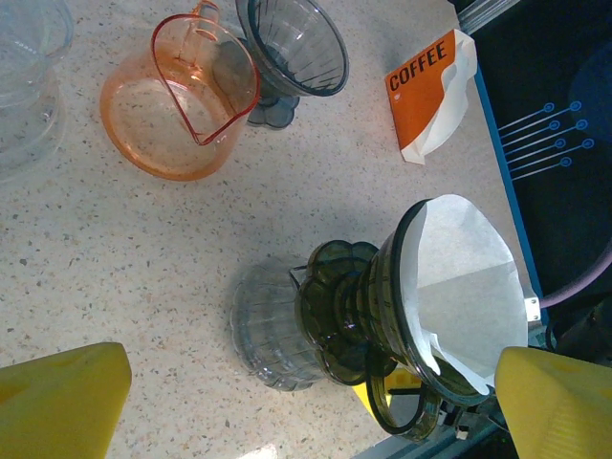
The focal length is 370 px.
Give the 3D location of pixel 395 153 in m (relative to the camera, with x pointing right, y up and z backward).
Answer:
(0.120, 0.102, -0.500)

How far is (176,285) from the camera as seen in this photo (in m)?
0.278

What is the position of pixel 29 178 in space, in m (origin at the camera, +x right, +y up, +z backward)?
(-0.178, 0.033, -0.237)

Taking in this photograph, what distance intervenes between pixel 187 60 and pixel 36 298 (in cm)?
20.6

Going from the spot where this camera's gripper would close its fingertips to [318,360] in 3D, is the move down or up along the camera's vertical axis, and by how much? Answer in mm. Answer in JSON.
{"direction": "down", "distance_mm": 44}

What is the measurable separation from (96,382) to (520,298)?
21.4 cm

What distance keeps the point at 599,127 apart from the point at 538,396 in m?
0.751

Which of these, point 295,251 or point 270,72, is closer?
point 270,72

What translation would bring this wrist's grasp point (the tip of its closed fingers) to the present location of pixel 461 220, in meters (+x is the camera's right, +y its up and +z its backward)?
(0.084, 0.039, -0.111)

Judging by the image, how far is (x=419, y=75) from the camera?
18.93 inches

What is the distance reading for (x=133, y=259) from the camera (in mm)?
264

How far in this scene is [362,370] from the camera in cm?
22.2

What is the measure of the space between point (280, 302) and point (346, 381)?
7.4cm

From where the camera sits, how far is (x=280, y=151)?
0.376 meters

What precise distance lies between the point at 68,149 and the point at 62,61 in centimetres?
6.9

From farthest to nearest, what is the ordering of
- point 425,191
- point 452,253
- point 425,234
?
point 425,191 > point 452,253 > point 425,234

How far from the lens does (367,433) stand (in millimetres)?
351

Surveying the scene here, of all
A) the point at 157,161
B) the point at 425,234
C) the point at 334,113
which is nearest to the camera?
the point at 425,234

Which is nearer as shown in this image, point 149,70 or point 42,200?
point 42,200

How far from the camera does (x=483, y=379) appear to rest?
163 mm

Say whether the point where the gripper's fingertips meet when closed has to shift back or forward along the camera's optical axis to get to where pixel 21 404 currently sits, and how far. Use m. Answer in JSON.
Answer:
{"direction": "back", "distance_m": 0.030}

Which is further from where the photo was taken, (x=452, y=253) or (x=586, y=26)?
(x=586, y=26)

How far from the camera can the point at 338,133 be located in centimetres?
43.8

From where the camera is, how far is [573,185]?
66.4 cm

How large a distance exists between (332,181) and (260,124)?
99 millimetres

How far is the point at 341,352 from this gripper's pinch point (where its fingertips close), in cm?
13.5

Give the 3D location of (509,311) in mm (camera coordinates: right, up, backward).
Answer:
(115, -47, -209)
